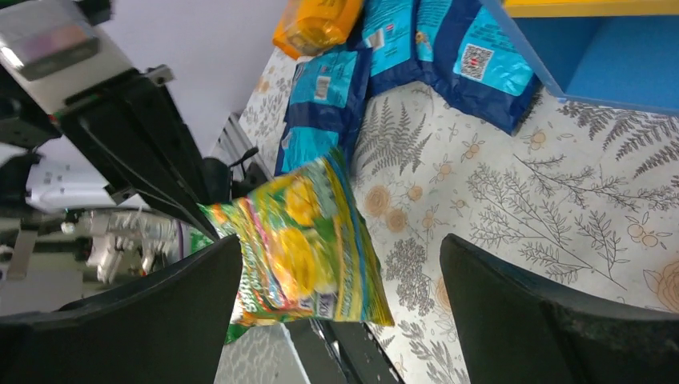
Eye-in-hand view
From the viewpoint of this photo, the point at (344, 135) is 469 millimeters away.
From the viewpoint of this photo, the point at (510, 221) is 313 millimeters away.
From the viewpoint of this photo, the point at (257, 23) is 714 millimeters away.
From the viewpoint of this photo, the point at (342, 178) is 240 millimeters away.
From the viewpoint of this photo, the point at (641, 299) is 239 millimeters away.
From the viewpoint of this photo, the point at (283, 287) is 237 millimeters away.
